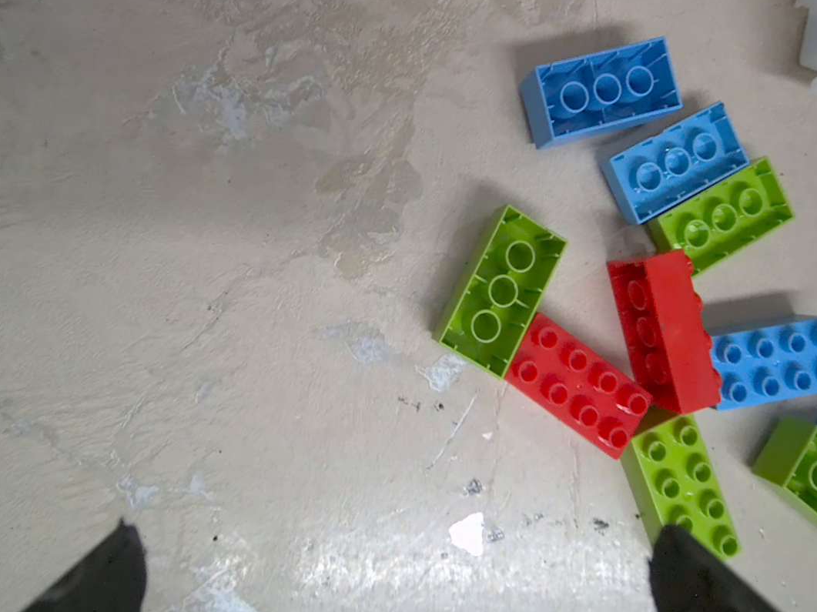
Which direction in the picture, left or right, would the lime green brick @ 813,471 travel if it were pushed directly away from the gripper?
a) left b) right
b) right
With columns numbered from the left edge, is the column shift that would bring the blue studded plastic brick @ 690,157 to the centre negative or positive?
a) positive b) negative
b) negative
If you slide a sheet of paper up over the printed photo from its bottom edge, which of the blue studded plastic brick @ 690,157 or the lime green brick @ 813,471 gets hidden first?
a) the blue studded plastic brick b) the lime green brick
b) the lime green brick
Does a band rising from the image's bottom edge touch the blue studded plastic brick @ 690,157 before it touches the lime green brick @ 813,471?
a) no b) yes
a) no
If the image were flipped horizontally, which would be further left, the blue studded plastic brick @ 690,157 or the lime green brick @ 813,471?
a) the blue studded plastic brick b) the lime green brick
b) the lime green brick
